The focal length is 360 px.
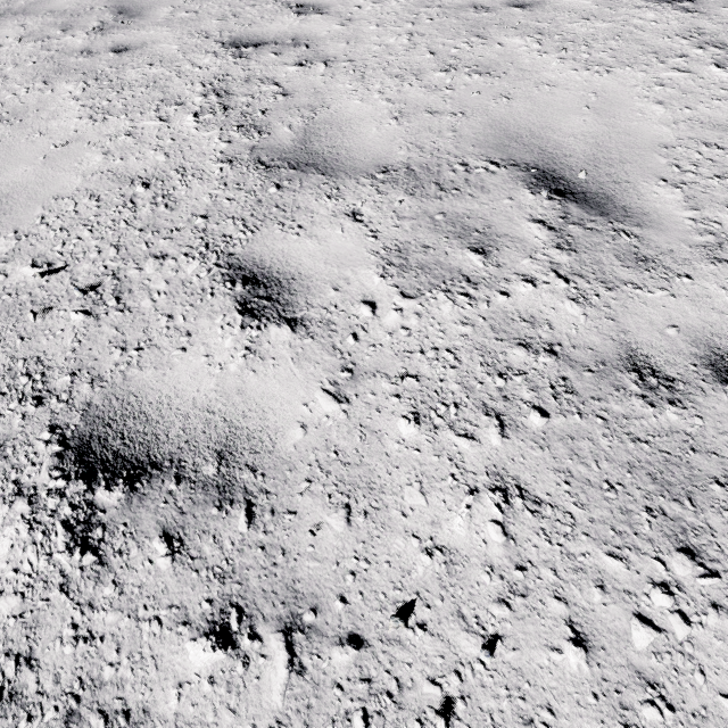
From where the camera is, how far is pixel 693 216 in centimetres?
205

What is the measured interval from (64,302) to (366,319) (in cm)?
172

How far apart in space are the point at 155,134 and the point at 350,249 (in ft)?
6.90

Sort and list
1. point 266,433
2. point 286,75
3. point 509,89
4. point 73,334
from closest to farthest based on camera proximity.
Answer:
point 266,433 → point 73,334 → point 509,89 → point 286,75

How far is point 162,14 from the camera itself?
438 cm

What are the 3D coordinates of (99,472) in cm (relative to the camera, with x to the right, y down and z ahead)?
(-113, 46, 155)

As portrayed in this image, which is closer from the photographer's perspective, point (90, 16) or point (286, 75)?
point (286, 75)

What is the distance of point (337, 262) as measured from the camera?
81.4 inches

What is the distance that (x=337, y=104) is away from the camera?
115 inches

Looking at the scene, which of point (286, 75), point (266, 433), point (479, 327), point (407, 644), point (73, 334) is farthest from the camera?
point (286, 75)

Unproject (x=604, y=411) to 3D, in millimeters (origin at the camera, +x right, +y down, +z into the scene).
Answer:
(1016, 199, 1537)

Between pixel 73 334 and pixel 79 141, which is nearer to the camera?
pixel 73 334

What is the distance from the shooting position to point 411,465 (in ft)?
4.86

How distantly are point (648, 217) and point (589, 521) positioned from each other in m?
1.77

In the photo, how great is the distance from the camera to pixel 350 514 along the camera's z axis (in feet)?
4.60

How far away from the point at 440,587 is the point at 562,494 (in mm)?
579

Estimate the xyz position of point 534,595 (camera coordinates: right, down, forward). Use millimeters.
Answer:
(579, 789, 1240)

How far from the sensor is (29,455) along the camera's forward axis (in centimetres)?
161

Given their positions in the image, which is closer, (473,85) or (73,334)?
(73,334)

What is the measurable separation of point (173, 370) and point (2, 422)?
0.79m

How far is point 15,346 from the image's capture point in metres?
1.92

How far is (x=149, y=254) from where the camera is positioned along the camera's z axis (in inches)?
86.8

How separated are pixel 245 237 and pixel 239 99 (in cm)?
171
